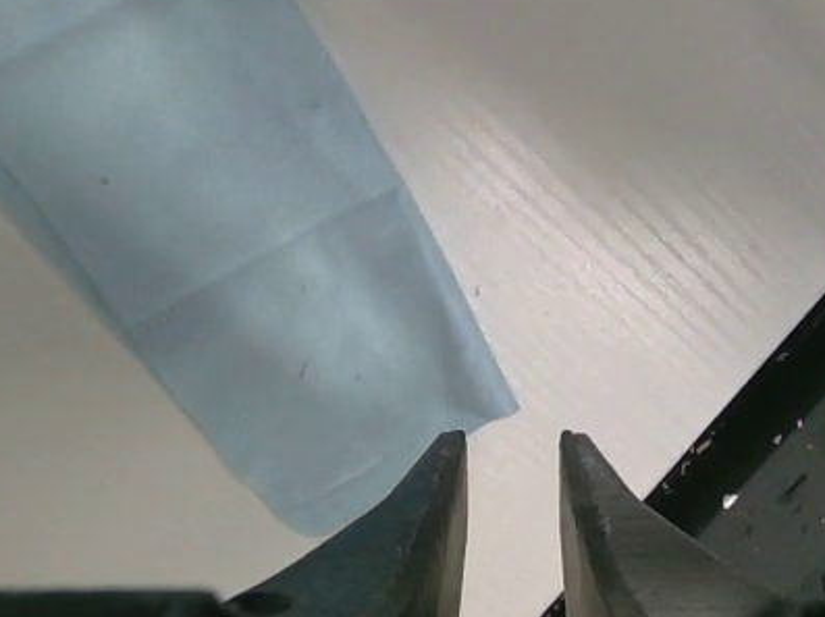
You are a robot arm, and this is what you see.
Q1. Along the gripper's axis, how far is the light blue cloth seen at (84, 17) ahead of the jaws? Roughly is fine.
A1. It's 6 centimetres.

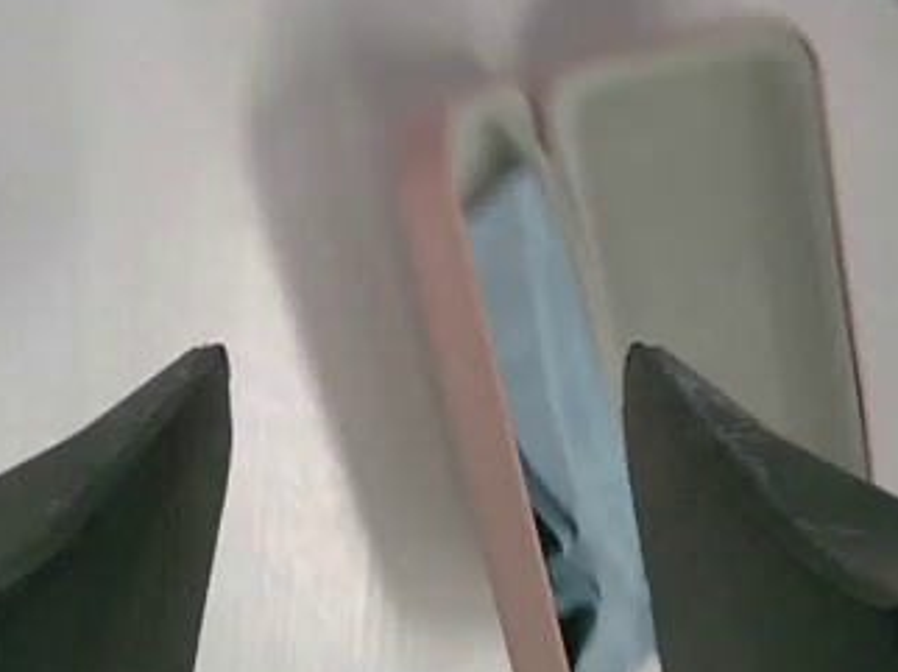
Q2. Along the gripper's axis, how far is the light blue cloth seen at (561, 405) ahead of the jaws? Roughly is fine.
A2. It's 6 centimetres.

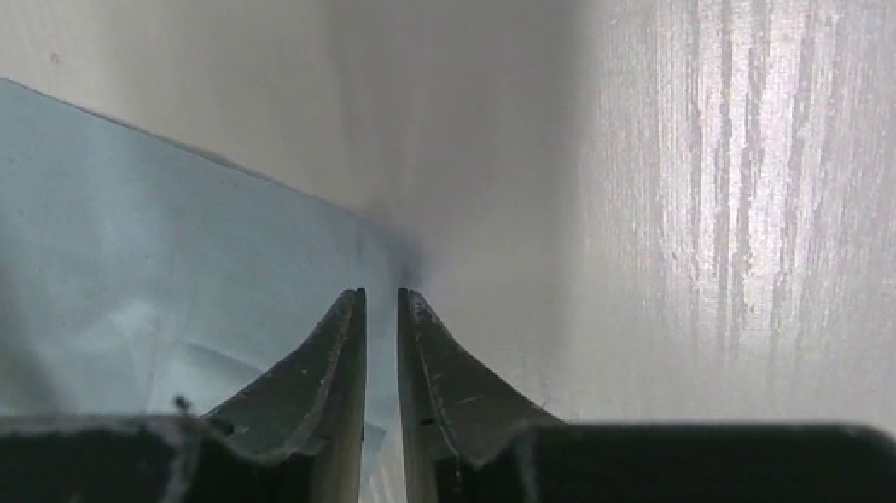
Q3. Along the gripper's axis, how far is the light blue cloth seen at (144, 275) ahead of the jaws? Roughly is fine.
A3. It's 2 centimetres.

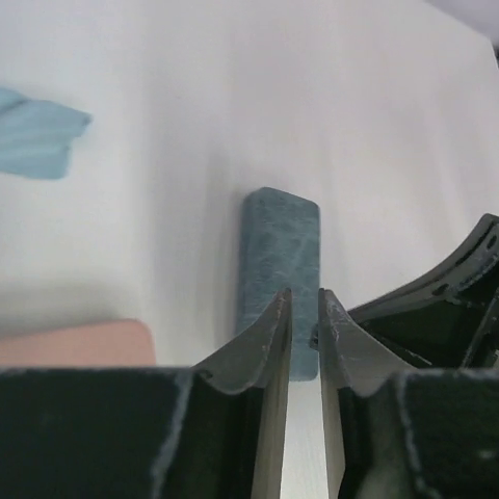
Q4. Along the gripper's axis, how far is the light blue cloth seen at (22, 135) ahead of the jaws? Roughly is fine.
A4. It's 15 centimetres.

